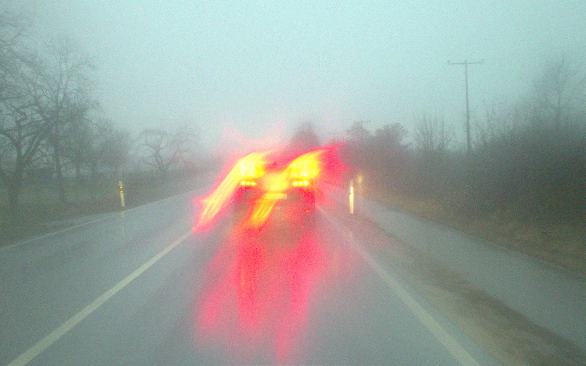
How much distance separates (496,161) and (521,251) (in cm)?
960

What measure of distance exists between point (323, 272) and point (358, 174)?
11.4m

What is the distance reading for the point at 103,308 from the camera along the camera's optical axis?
11.1 meters

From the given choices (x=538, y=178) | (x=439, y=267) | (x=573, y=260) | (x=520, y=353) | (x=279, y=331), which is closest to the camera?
(x=520, y=353)

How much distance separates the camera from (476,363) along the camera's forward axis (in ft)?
26.5

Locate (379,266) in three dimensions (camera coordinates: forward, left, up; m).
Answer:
(15.84, -1.34, -1.32)

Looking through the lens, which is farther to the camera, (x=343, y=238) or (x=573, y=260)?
(x=343, y=238)

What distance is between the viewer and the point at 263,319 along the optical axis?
2123cm

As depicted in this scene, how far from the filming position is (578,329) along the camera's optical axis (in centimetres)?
1080

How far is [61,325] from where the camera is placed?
375 inches

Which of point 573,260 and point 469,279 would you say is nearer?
point 469,279

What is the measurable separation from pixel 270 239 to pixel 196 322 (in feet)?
37.6

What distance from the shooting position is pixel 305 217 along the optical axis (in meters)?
21.3

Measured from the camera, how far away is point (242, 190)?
843 inches

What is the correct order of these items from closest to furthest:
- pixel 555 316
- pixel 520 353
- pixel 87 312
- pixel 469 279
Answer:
pixel 520 353 < pixel 87 312 < pixel 555 316 < pixel 469 279

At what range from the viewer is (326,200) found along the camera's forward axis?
70.3 ft

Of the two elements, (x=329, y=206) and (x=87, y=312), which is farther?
(x=329, y=206)

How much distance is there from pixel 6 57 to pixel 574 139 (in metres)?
14.6

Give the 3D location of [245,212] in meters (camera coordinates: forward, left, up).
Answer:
(21.31, 0.92, -0.68)

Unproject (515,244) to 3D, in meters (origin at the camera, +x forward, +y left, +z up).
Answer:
(22.54, -4.83, -1.40)

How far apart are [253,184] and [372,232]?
444 cm

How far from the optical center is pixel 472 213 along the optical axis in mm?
32648

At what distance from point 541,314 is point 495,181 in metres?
20.4
